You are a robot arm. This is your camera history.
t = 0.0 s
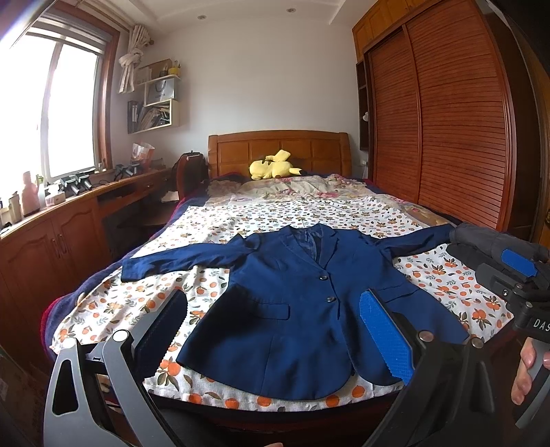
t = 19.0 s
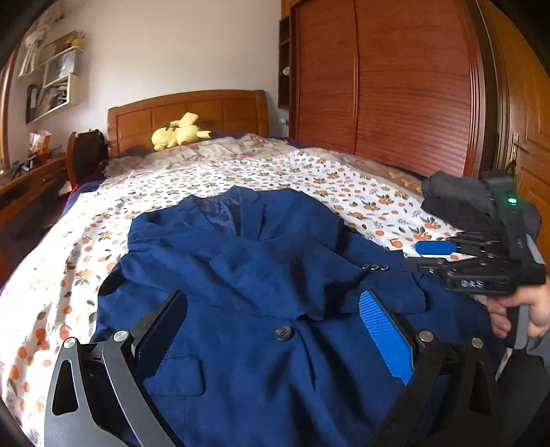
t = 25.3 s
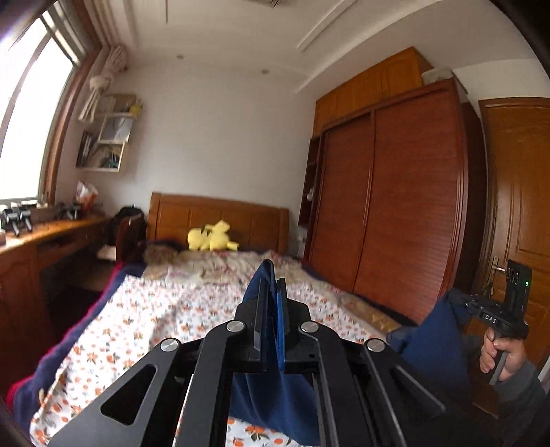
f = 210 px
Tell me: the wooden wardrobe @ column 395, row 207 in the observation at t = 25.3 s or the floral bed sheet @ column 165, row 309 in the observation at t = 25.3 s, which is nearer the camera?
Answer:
floral bed sheet
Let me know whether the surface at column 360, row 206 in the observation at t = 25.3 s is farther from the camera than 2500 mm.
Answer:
no
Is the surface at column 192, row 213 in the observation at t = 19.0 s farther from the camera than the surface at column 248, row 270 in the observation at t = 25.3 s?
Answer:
no
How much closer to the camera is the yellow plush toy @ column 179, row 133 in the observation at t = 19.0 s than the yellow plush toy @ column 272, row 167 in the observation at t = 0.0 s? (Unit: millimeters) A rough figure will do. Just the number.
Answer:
513
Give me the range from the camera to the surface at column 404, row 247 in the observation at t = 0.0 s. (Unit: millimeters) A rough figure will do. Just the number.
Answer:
634
